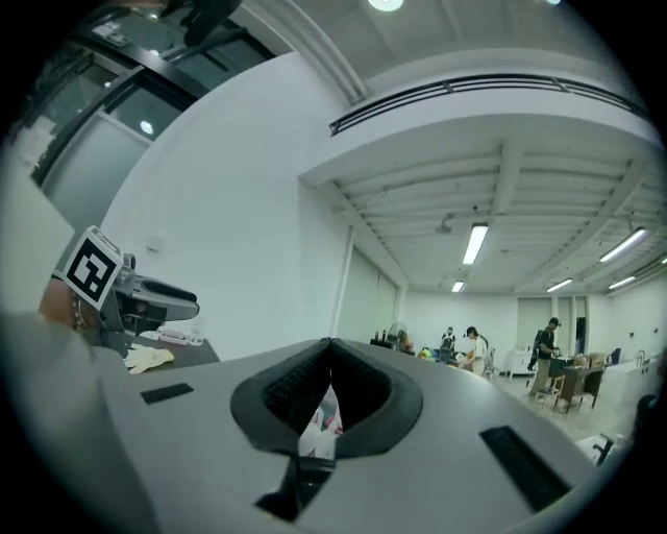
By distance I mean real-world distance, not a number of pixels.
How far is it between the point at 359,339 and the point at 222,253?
9.453 feet

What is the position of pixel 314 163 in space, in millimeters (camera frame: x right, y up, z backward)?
(-192, 1046, -1461)

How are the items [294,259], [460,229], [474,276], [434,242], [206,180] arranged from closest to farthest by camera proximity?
[206,180]
[294,259]
[460,229]
[434,242]
[474,276]

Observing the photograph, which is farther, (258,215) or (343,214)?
(343,214)

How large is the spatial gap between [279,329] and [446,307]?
5437 millimetres

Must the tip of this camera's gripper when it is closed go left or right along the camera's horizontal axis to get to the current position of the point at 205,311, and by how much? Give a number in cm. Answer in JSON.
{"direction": "left", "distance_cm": 87.2}

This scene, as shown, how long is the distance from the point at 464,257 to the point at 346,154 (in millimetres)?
2404

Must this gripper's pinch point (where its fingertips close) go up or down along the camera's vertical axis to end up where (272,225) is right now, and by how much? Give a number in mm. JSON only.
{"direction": "up", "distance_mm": 395}

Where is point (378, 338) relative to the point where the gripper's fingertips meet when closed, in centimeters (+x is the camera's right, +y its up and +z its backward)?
(94.7, -147.1, -284.8)

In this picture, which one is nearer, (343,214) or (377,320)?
(343,214)

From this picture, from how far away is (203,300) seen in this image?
88.2 centimetres

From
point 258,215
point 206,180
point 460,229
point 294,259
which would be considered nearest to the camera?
point 206,180

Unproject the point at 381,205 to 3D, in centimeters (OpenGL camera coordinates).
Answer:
(71.2, 83.8, -213.9)

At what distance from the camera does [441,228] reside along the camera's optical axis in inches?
65.54

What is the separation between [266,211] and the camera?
128.0 cm

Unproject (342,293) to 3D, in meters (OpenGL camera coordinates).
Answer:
(0.135, -0.418, -2.168)

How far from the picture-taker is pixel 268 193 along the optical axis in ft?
4.229

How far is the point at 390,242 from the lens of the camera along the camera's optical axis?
122.29 inches

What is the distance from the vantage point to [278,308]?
138.3 cm

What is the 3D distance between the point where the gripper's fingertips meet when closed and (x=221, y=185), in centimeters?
134.5

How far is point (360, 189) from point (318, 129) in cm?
105.7

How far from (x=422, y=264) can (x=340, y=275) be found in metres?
2.591

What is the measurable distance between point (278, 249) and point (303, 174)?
87.0 cm

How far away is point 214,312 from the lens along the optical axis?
3.061ft

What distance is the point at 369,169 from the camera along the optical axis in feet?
5.287

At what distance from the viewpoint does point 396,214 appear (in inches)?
87.69

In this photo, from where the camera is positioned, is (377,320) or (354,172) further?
(377,320)
